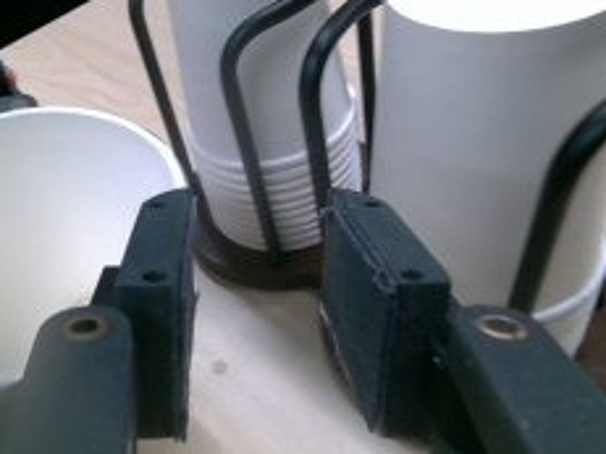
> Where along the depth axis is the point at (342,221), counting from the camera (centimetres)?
The depth is 9.7 centimetres.
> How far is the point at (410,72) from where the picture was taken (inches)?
It's roughly 5.6 inches from the lens.
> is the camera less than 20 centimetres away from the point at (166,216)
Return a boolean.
True
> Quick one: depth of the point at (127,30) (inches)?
Looks like 18.5 inches.
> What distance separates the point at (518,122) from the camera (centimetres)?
Depth: 13.4 centimetres.
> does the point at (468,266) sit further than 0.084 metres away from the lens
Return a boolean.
True
